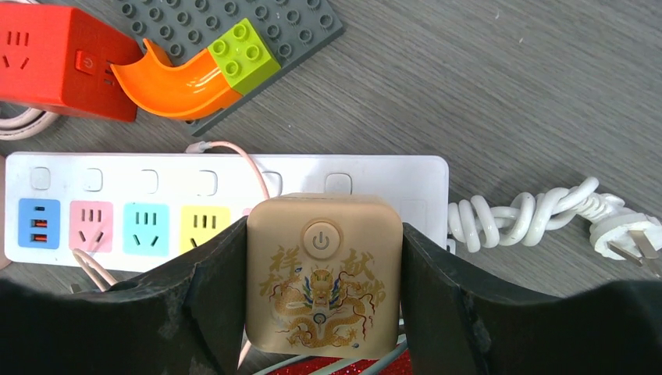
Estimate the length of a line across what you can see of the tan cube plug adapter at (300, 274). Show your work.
Physical span ≈ 5.4 cm
Endpoints: (247, 272), (398, 278)
Span in pixels = √((398 - 247)² + (278 - 272)²) = 151 px
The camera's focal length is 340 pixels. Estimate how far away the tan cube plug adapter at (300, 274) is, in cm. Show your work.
Distance from the camera = focal length × physical span / span in pixels = 340 × 5.4 / 151 = 12.2 cm
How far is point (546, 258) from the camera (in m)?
0.203
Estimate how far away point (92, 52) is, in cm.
21.0
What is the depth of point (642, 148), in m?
0.194
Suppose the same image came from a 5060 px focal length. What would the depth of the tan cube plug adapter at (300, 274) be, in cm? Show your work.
Distance from the camera = focal length × physical span / span in pixels = 5060 × 5.4 / 151 = 181.0 cm
